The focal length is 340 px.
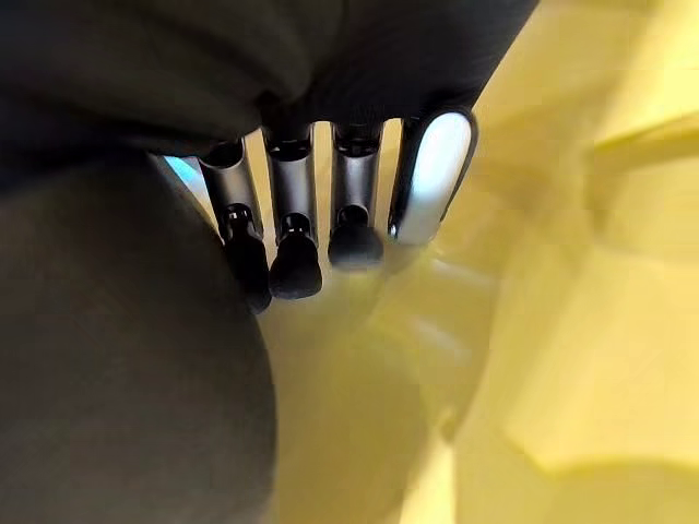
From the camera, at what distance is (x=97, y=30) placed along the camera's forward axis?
4.4 centimetres

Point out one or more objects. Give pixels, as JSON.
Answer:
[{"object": "dark smooth mass", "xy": [109, 370]}]

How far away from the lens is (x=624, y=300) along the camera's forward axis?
0.123m

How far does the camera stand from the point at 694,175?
4.78 inches

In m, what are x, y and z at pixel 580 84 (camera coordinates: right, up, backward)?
(0.103, 0.081, -0.144)

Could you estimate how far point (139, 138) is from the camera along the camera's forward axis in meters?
0.061

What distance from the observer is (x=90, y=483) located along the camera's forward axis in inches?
2.30

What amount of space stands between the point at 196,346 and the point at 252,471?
1.61 inches

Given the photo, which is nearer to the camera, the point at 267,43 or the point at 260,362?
the point at 267,43

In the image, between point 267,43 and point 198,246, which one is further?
point 198,246

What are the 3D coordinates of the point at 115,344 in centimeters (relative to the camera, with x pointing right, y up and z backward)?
(-3.8, -1.2, -6.1)

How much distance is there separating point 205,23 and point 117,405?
2.49 inches

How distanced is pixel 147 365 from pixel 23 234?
3.0 centimetres

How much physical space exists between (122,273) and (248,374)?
41 mm

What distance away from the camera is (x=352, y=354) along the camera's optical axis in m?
0.154

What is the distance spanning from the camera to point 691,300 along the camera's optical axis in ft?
0.361

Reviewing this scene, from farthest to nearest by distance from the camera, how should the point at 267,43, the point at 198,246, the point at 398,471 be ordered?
the point at 398,471, the point at 198,246, the point at 267,43

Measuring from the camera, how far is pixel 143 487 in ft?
0.211
